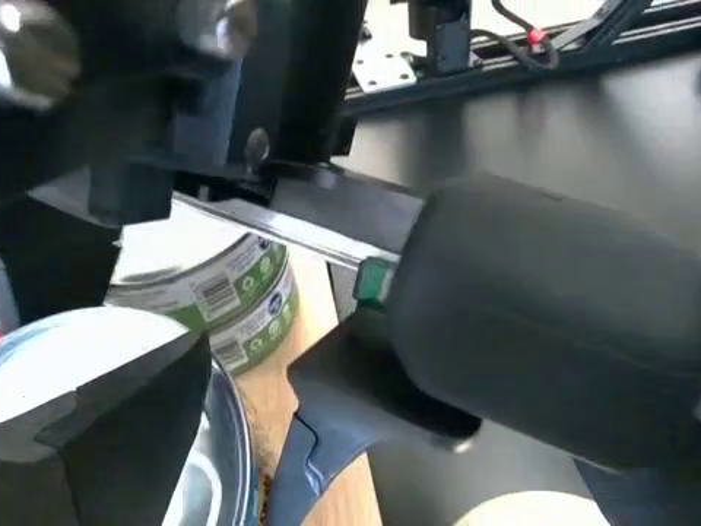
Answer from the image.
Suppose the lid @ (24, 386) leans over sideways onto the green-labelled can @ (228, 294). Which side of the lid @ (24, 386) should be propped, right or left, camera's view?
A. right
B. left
A. right
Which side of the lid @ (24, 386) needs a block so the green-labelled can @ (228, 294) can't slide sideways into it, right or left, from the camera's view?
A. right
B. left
A. right
